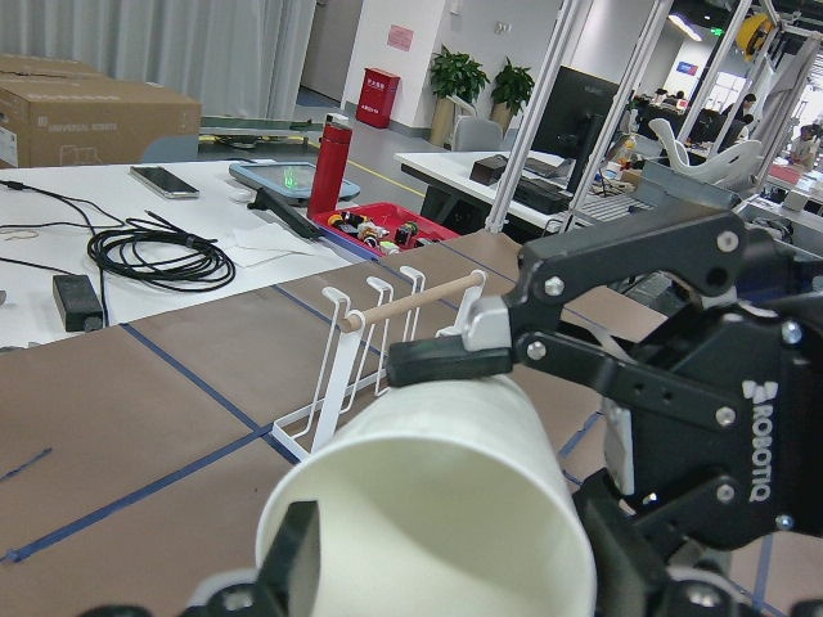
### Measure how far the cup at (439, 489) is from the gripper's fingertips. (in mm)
30 mm from the fingertips.

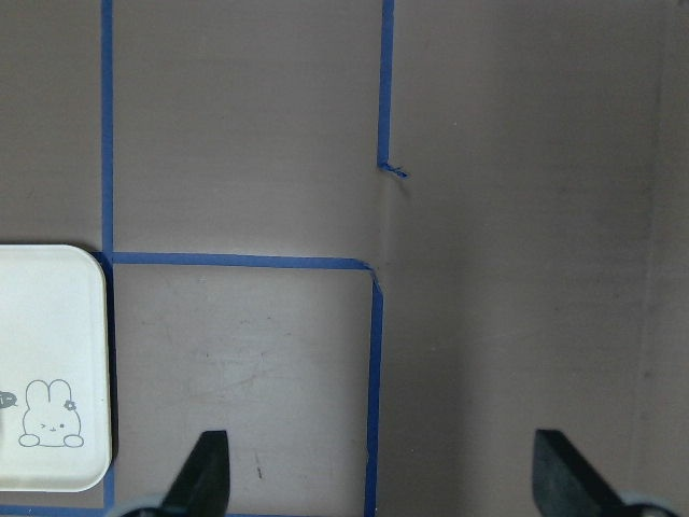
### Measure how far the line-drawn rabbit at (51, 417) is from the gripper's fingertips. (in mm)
413 mm from the fingertips.

